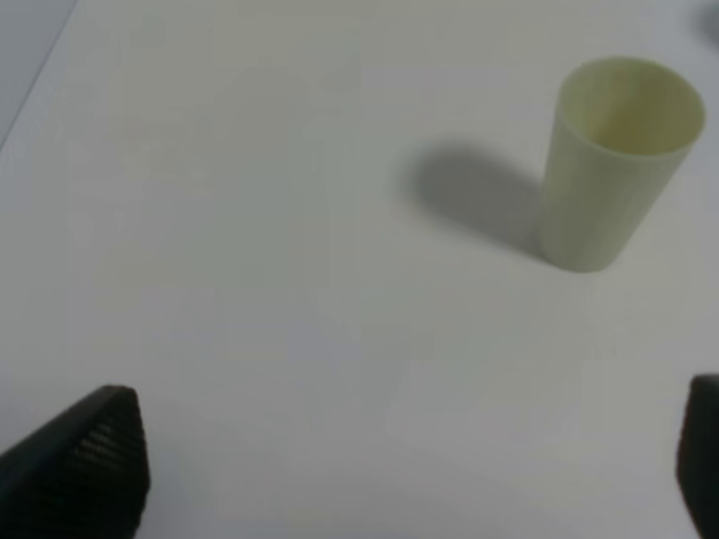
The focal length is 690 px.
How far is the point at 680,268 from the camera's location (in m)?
0.389

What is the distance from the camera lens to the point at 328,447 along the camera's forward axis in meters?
0.329

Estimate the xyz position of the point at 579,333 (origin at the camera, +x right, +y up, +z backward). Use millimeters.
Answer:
(116, -34, -366)

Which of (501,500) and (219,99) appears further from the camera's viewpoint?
(219,99)

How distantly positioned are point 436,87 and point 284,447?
10.34 inches

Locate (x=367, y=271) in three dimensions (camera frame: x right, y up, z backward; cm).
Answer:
(0.5, -0.1, -38.9)

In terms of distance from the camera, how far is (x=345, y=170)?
429 mm

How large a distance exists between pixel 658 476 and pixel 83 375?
281 mm

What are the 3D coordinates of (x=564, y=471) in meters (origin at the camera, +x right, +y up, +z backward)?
(0.095, -0.094, -0.323)

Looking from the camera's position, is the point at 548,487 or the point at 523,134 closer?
the point at 548,487

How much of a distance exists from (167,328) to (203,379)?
3.7 centimetres

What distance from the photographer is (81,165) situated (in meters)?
0.436

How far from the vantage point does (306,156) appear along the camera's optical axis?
43.6 cm

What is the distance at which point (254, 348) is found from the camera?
0.361m

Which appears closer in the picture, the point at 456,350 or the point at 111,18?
the point at 456,350

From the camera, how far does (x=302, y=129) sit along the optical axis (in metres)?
0.449

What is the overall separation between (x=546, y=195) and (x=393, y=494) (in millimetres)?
168

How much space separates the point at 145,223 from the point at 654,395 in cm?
29.3

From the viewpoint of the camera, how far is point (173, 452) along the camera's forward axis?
32.8cm

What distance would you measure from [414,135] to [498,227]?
8.6 centimetres

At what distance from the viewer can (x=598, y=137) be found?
1.175 feet
